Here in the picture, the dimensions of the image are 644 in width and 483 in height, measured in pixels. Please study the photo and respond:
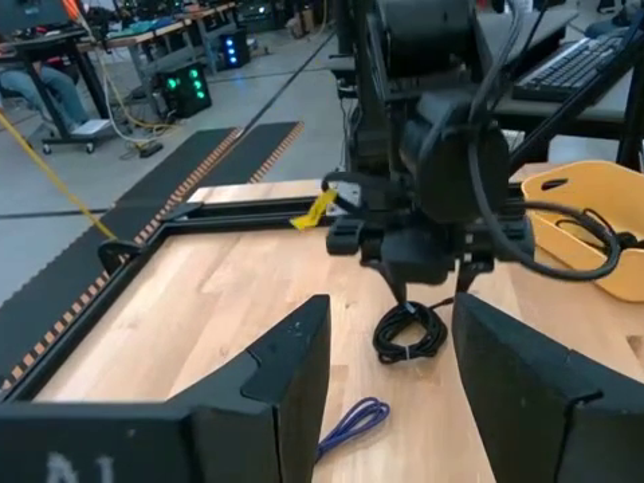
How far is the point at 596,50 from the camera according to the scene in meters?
0.964

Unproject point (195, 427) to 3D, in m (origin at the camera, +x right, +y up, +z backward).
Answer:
(-0.011, -0.016, -0.037)

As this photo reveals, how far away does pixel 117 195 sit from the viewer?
323.9 centimetres

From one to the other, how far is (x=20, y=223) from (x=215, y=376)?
365.1 centimetres

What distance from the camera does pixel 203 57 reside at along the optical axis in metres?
5.944

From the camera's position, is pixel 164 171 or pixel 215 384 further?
pixel 164 171

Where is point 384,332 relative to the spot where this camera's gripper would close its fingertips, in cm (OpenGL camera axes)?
(5.0, -7.8, -35.7)

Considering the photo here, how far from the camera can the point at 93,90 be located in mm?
4449

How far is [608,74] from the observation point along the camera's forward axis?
51.6 centimetres

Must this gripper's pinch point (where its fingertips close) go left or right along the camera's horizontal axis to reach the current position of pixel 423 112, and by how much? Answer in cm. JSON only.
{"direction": "right", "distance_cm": 4.9}

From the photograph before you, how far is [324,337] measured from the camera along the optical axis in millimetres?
90

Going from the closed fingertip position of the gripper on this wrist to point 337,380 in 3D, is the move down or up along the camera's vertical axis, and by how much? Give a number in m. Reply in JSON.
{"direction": "down", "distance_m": 0.121}

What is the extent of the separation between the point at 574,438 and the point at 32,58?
4976mm

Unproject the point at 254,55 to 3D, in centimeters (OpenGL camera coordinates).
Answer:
(-103.1, 285.6, -676.9)

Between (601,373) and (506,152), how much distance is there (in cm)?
22.3

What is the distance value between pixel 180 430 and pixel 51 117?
5.135 metres

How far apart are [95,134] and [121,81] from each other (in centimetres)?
84.0

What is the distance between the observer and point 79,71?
4329 mm

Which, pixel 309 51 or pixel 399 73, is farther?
pixel 309 51

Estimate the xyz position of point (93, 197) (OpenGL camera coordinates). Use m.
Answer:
(-1.658, 0.317, -3.265)

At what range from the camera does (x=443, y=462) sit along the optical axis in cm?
34.8

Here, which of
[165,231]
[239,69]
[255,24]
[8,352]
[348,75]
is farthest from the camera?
[255,24]

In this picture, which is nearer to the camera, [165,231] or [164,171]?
[165,231]

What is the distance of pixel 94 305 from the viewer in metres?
0.602

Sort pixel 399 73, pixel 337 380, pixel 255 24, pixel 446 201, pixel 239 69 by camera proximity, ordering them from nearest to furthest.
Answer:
pixel 446 201 < pixel 399 73 < pixel 337 380 < pixel 239 69 < pixel 255 24

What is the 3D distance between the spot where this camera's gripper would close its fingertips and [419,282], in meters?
0.239

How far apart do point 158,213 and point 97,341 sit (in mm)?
2426
